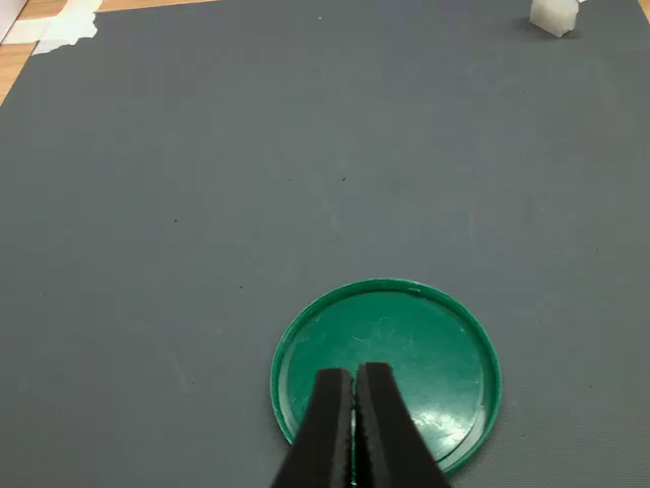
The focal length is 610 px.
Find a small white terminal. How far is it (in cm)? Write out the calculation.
Position in the image: (556, 15)
Edges: (528, 18), (576, 18)
Apparent span = 576 − 528 = 48 px
Actual span ≈ 2.8 cm
Depth = focal length × actual span / apparent span = 610 × 2.8 / 48 = 35.6 cm
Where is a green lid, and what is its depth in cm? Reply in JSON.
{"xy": [406, 341], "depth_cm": 24.7}
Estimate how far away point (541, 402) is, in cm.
22.8
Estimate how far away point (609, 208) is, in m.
0.279
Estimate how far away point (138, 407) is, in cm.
25.0
